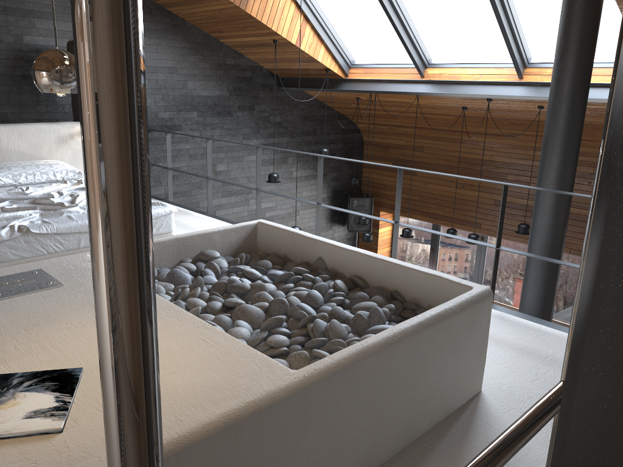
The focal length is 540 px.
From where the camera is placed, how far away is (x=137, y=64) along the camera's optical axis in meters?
0.18

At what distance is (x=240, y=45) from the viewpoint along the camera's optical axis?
774 cm

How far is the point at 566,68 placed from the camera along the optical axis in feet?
13.4

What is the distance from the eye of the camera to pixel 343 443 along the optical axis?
2032 millimetres

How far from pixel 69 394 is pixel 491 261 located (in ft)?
28.9

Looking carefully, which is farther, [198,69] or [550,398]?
[198,69]

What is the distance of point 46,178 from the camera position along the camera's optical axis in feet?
15.7

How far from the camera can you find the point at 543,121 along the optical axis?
7.08 metres

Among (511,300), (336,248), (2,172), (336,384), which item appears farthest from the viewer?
(511,300)

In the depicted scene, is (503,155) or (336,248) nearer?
(336,248)

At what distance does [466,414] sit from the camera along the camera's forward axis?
2653 millimetres

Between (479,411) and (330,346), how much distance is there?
35.2 inches

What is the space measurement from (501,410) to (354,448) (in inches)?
38.8

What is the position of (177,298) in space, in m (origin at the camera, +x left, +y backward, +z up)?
(0.71, -2.85, -0.35)

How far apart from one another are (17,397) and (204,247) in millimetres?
2015

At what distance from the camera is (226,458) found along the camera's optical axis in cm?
162

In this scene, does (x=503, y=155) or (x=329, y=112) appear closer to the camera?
(x=503, y=155)

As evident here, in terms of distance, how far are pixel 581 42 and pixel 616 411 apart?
177 inches

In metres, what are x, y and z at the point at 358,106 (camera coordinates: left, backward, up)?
(-0.74, -8.63, 2.01)

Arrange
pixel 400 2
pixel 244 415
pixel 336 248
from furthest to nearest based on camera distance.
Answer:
pixel 400 2, pixel 336 248, pixel 244 415

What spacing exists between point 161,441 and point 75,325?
7.04ft

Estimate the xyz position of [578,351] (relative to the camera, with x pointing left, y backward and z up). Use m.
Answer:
(-0.12, -0.24, -0.05)

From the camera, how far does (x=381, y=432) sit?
2.22 meters
